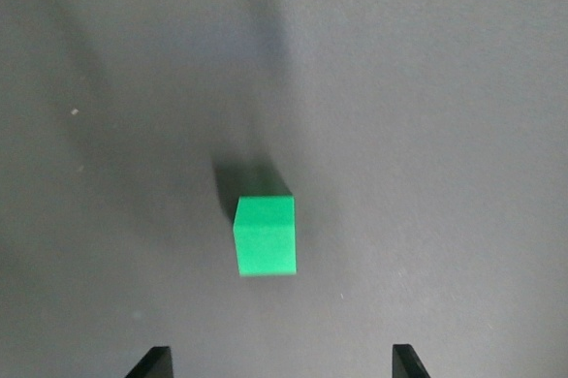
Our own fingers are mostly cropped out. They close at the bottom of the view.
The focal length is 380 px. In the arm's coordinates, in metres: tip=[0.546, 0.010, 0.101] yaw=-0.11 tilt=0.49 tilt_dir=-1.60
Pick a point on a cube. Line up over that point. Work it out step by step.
Cube: pixel (267, 236)
Where the gripper would land: (283, 266)
Offset right in the picture: about -0.008 m
Offset up in the picture: about 0.022 m
Picture right, in the arm's axes = (cos(yaw), sin(yaw)) = (cos(-0.11), sin(-0.11)) = (0.994, -0.110)
Picture up, in the arm's axes = (-sin(yaw), cos(yaw)) = (0.110, 0.994)
Move = offset right * picture right + offset up * picture up = -0.008 * (0.994, -0.110) + 0.022 * (0.110, 0.994) = (-0.006, 0.023) m
Goal = tip + move = (0.546, 0.010) + (-0.006, 0.023) = (0.540, 0.033) m
Distance to move = sqrt((-0.006)^2 + 0.023^2) = 0.024 m
Lined up before moving (within 0.02 m)? 0.024 >= 0.02, so no
